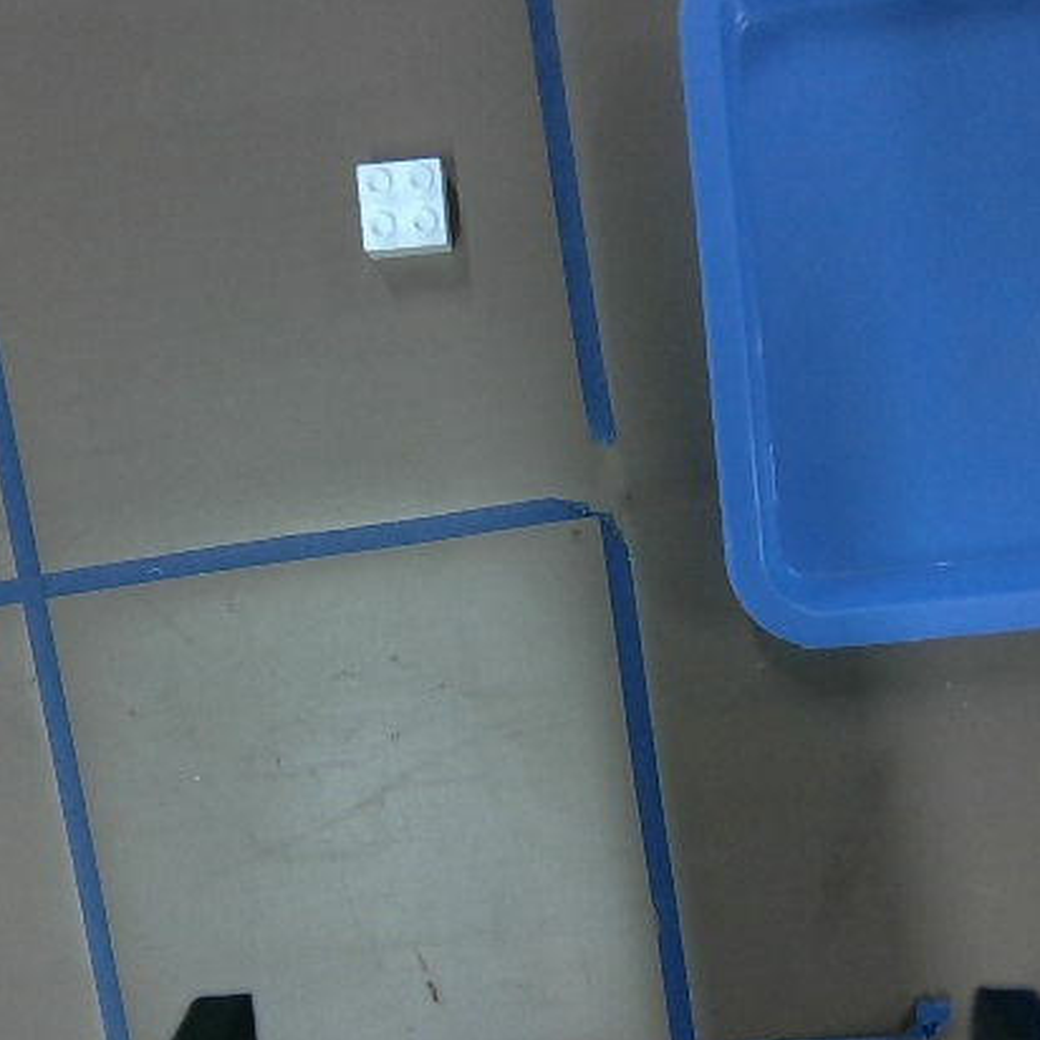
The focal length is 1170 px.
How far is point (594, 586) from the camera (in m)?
0.472
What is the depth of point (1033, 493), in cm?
46.1
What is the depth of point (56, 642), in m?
0.483
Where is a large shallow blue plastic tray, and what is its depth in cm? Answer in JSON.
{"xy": [1013, 213], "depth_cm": 44.9}
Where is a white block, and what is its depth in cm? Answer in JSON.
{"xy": [402, 190], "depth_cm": 44.9}
